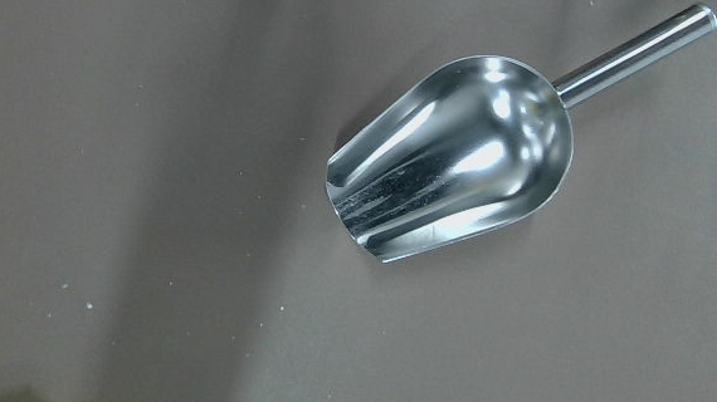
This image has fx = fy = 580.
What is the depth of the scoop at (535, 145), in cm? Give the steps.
Real size ≈ 8.5 cm
Endpoints: (505, 58), (553, 195)
Size in the image = √((553 − 505)² + (195 − 58)²) = 145 px
Distance = focal length × real size / size in the image = 580 × 8.5 / 145 = 34.0 cm
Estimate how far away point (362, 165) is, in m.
0.353
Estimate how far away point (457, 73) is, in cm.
33.8
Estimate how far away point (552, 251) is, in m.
0.367
